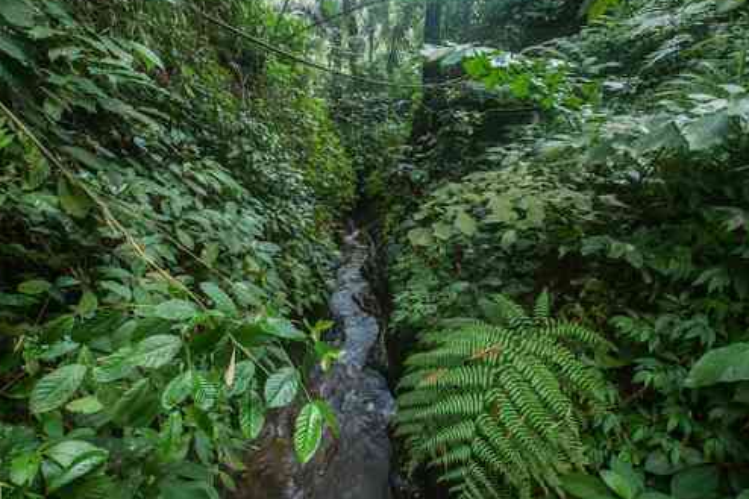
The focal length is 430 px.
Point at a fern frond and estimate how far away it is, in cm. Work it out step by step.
Position in the image: (501, 402)
Edge pixels: (431, 464), (584, 328)
Size in pixels = √((584 − 431)² + (464 − 328)²) = 205 px
Real size ≈ 58.4 cm
Distance from the camera = focal length × real size / size in pixels = 430 × 58.4 / 205 = 122.5 cm
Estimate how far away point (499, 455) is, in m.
1.163
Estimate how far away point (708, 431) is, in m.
1.036
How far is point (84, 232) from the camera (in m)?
1.173
